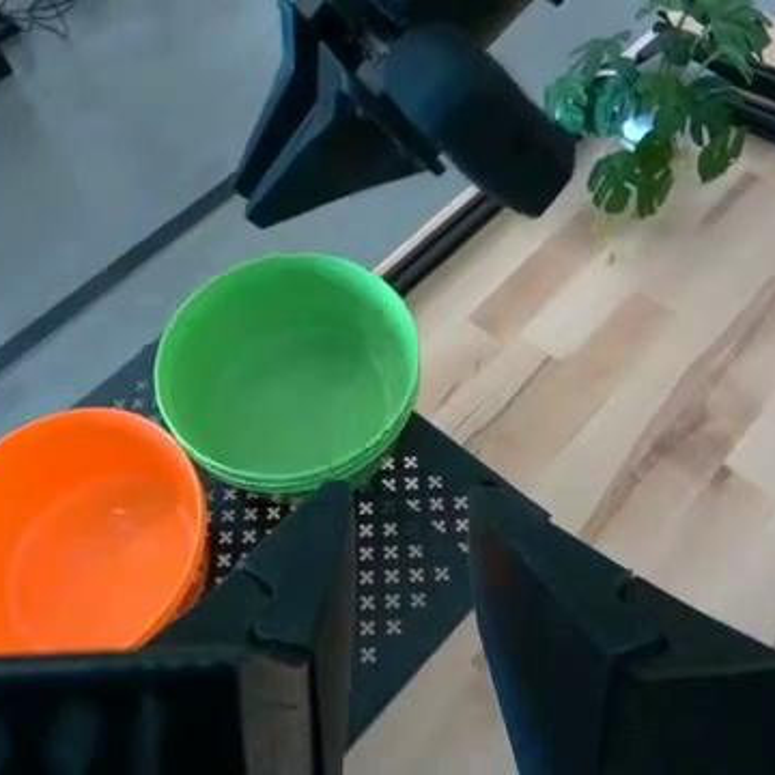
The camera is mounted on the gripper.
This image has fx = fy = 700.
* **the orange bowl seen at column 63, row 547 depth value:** 32.8cm.
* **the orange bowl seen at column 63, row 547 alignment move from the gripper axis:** 14.9cm left; 12.5cm down.
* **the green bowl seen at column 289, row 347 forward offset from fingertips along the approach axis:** 26.0cm.
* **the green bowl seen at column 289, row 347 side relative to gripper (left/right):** Left.
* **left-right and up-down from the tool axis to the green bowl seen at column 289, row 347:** 4.6cm left; 4.8cm down.
